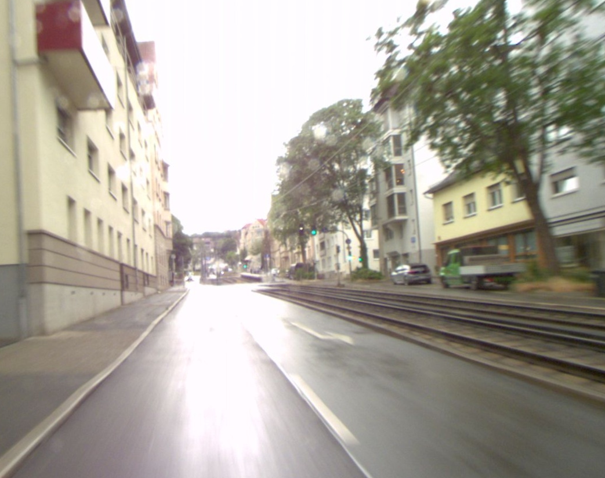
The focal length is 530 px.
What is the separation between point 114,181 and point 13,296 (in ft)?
41.3

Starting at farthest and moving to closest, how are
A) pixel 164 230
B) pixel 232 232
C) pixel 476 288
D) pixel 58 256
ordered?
pixel 232 232
pixel 164 230
pixel 476 288
pixel 58 256

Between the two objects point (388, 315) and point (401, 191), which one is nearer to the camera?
point (388, 315)

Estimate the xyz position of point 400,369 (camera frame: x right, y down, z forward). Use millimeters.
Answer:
(1520, 2198, 9130)

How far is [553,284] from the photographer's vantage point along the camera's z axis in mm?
24167

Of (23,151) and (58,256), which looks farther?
(58,256)

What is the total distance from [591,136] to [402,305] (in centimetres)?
996

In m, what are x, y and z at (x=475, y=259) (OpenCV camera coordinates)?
(8.75, 1.22, 30.33)

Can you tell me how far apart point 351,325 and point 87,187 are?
33.3 ft

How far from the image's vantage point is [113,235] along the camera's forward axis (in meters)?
22.4

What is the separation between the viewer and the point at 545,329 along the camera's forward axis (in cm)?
1342

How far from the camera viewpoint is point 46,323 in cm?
1220

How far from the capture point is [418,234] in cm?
4961

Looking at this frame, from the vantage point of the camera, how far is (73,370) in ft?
27.7

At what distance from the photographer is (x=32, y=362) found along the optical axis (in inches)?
357

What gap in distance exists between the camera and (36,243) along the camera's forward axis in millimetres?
12263

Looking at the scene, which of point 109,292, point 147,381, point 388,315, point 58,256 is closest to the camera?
point 147,381

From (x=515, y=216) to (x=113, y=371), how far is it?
31069mm

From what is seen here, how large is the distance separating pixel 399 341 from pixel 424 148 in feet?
132

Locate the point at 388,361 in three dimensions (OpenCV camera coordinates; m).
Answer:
(1.42, 2.24, 9.85)

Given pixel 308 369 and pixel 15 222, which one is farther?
pixel 15 222

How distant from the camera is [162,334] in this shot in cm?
1388

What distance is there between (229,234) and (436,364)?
65.0 m
